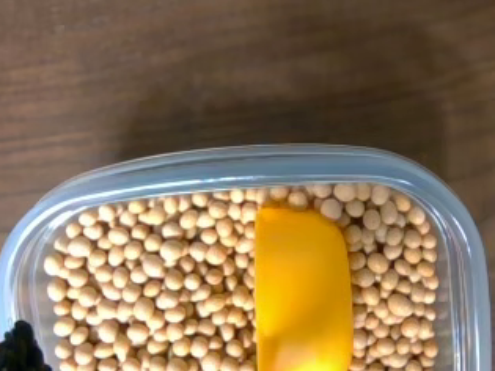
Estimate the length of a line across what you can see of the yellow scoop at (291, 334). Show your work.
Real span ≈ 3.3 cm
Edge pixels: (255, 334), (352, 334)
Span in pixels = 352 - 255 = 97 px
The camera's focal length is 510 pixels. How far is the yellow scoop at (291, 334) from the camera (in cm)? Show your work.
Distance = focal length * real span / span in pixels = 510 * 3.3 / 97 = 17.4 cm
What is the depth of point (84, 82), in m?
0.227
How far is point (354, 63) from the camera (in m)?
0.224
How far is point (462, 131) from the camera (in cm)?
22.7
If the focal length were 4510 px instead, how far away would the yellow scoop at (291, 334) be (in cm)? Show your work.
Distance = focal length * real span / span in pixels = 4510 * 3.3 / 97 = 153.4 cm
